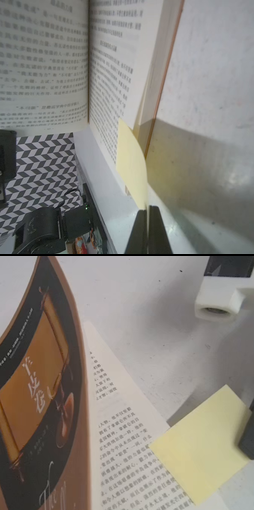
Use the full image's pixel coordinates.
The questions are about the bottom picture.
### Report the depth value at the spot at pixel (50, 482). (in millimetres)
141 mm

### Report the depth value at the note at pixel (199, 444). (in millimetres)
224 mm

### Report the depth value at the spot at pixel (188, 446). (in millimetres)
223 mm

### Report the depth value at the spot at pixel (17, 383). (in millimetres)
189 mm

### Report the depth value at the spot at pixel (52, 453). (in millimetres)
141 mm

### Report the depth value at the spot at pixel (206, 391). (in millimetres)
252 mm

